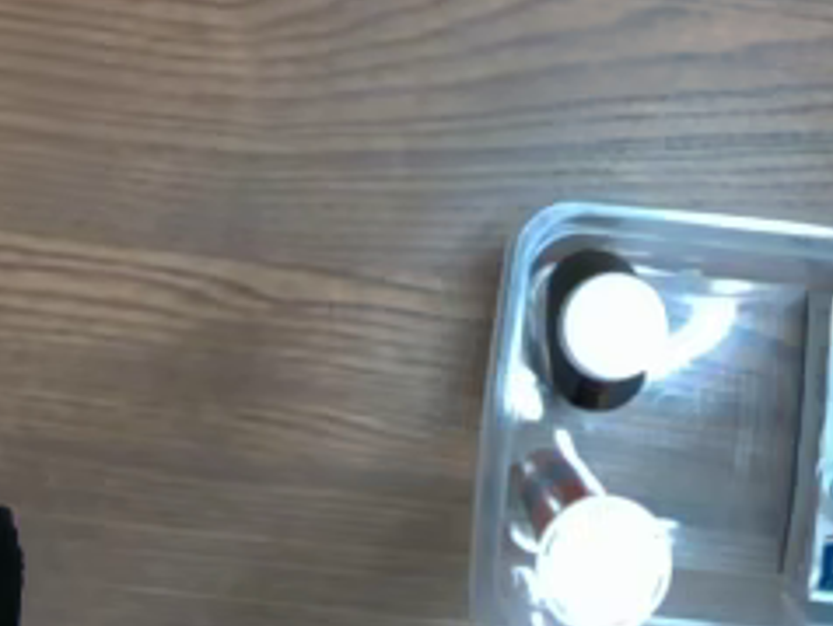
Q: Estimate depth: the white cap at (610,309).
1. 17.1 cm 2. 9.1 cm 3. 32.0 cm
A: 3
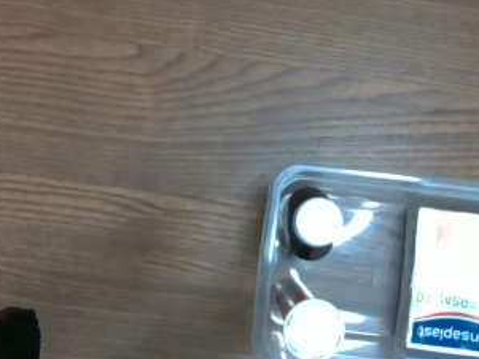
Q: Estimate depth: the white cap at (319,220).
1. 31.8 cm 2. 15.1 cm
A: 1
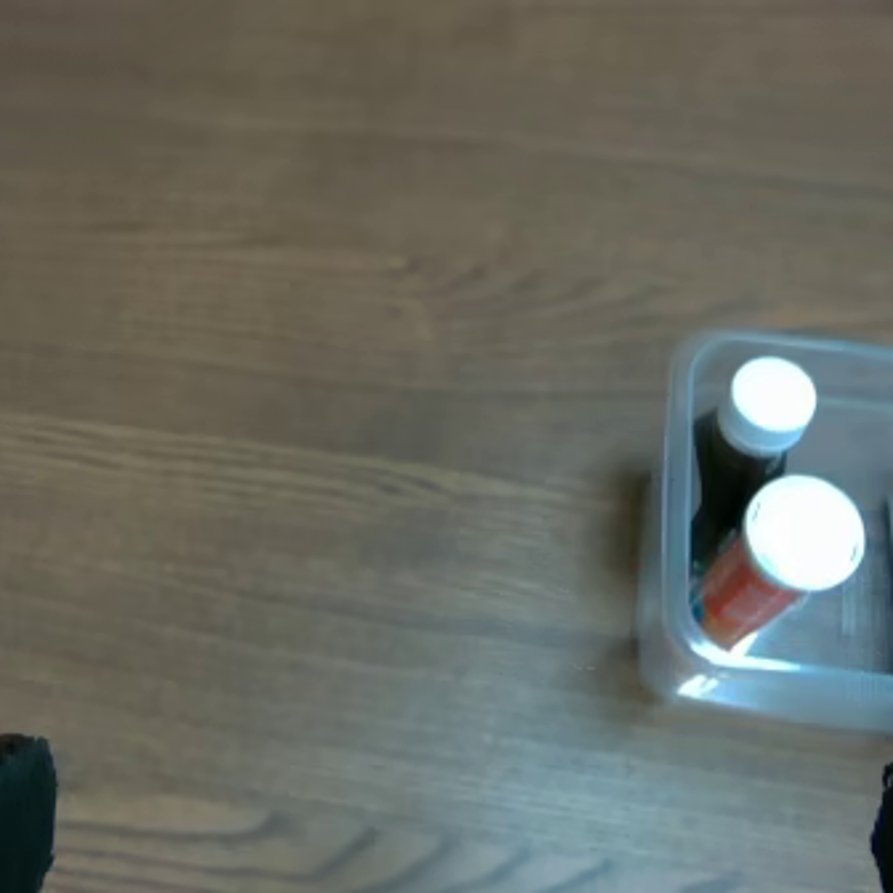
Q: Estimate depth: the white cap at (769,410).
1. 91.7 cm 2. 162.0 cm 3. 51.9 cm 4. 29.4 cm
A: 4
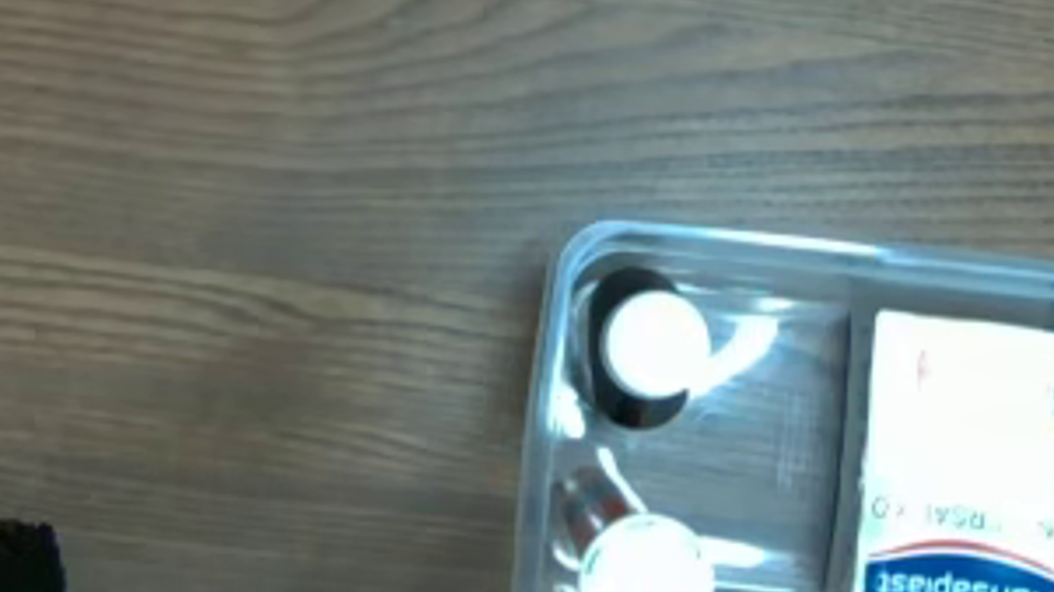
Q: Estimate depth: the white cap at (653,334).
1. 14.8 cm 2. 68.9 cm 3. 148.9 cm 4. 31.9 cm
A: 4
